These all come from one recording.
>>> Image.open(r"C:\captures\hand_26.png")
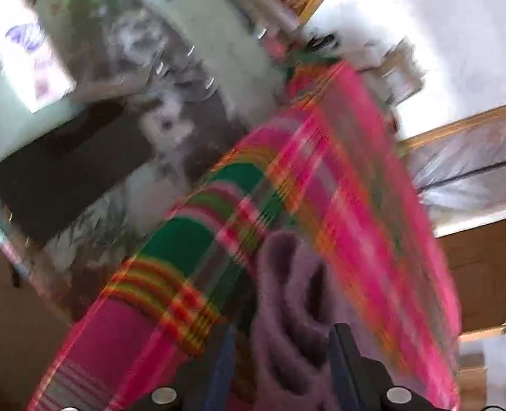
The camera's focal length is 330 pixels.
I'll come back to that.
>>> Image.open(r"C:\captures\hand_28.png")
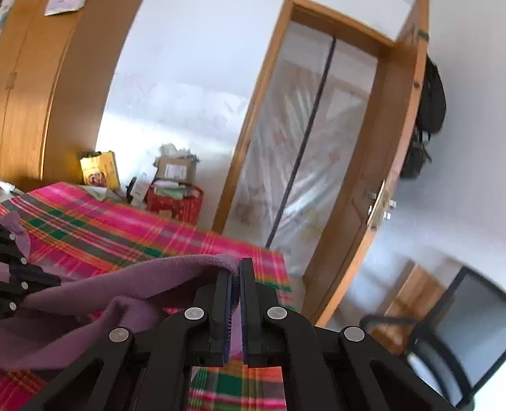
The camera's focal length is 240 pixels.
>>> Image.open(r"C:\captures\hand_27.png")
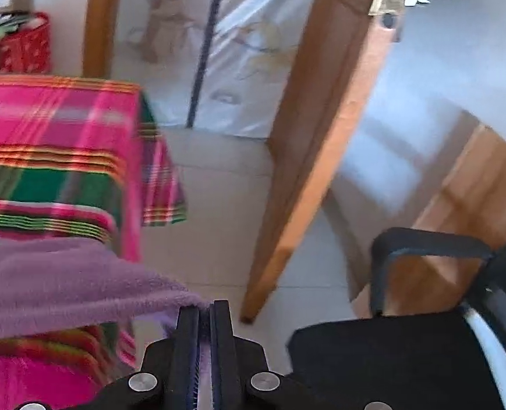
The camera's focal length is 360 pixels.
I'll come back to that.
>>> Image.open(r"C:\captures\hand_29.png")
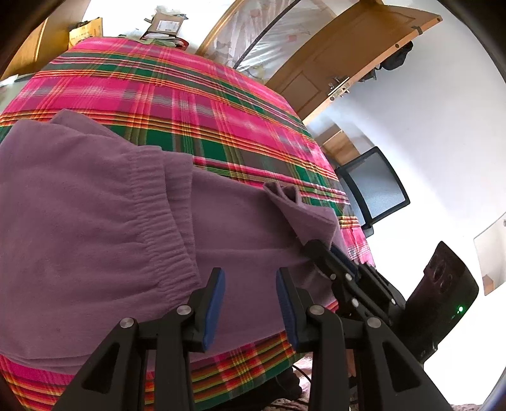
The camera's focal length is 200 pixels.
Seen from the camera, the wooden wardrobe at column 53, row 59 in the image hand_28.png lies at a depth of 0.724m.
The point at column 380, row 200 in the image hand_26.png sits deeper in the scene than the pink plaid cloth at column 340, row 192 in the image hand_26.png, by 0.098m.
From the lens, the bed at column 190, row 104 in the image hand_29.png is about 0.267m away.
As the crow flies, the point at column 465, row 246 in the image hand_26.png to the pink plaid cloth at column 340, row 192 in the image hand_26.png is 1.810m.
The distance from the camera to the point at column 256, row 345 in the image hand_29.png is 0.157m.
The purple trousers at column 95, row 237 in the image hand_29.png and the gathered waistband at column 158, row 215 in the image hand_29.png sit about 0.049m from each other.
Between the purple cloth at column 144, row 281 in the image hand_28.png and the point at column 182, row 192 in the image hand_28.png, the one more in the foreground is the purple cloth at column 144, row 281 in the image hand_28.png.
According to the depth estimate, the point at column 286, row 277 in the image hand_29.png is 0.107m from the camera.
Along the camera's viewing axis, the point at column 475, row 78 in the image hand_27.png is 0.767m out.
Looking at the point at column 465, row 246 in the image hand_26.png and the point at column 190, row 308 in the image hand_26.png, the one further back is the point at column 465, row 246 in the image hand_26.png.
